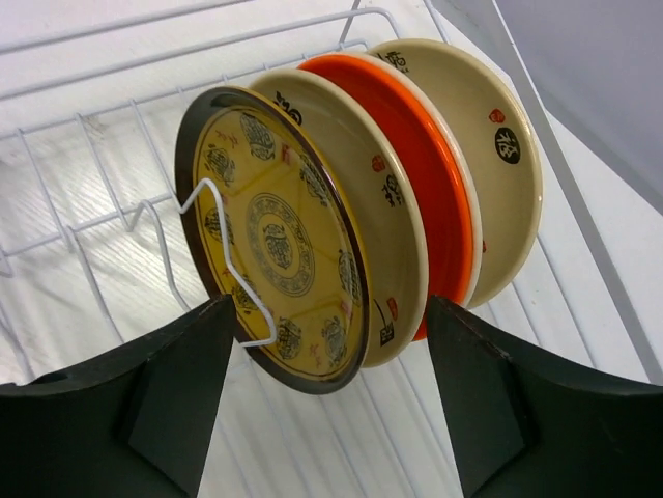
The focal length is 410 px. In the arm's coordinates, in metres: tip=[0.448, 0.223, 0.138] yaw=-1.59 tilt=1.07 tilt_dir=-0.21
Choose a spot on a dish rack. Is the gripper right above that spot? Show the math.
Dish rack: at (94, 125)
Going straight down, the gripper lands at: (295, 309)
Error right in the image ≈ -0.113 m
Error up in the image ≈ 0.116 m
Image right, in the arm's axes = (cos(yaw), sin(yaw)) = (cos(-1.59), sin(-1.59)) = (-0.019, -1.000)
Image up, in the arm's axes = (-sin(yaw), cos(yaw)) = (1.000, -0.019)
Move = error right × image right + error up × image up = -0.113 × (-0.019, -1.000) + 0.116 × (1.000, -0.019) = (0.118, 0.111) m
New position = tip + move = (0.448, 0.223) + (0.118, 0.111) = (0.566, 0.334) m
Distance to move = √(0.118² + 0.111²) = 0.162 m
Lined up (within 0.02 m)? 0.162 ≥ 0.02, so no
